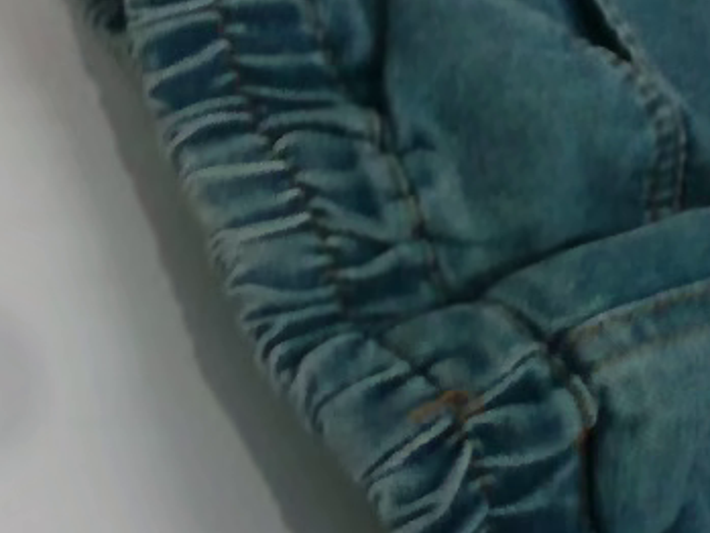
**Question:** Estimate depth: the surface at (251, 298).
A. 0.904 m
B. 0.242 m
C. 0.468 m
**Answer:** B.

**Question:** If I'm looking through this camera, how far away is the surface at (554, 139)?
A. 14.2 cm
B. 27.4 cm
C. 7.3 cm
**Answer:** B.

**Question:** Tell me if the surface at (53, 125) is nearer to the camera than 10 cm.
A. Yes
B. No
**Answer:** B.

